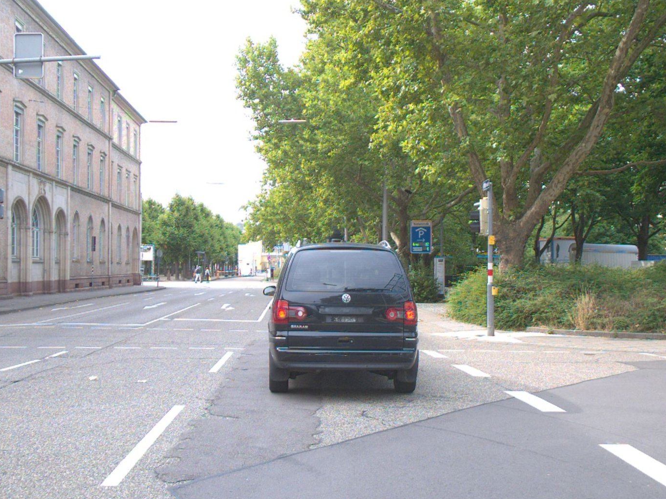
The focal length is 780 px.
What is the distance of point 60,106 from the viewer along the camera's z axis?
42.8 metres

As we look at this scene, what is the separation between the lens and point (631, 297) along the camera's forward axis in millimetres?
18790

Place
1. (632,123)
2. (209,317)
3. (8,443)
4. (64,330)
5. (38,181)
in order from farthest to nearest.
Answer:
(38,181) → (209,317) → (632,123) → (64,330) → (8,443)

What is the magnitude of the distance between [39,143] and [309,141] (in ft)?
45.2

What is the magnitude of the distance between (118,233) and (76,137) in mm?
14576

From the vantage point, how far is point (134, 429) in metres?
7.12

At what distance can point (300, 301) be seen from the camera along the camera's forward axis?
8351 millimetres

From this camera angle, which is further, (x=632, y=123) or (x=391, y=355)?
(x=632, y=123)

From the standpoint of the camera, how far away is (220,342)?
16.2m

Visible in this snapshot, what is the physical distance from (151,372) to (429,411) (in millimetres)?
4798

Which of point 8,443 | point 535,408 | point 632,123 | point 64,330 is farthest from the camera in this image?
point 632,123

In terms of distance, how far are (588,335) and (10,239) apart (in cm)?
2659

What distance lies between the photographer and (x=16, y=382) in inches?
391

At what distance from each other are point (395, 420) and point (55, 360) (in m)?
7.43

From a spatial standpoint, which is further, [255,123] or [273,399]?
[255,123]

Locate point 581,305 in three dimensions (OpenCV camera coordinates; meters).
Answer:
(5.86, 1.26, 18.62)

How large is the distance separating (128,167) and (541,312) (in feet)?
159

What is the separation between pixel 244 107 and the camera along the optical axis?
39.9 meters

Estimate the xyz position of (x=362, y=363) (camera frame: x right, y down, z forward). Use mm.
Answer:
(308, 1145, 8226)

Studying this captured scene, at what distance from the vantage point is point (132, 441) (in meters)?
6.63

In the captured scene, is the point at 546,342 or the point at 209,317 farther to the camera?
the point at 209,317

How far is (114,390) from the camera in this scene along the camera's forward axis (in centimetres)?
943

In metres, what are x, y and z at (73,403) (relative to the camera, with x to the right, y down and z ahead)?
(-2.86, 1.62, 8.54)
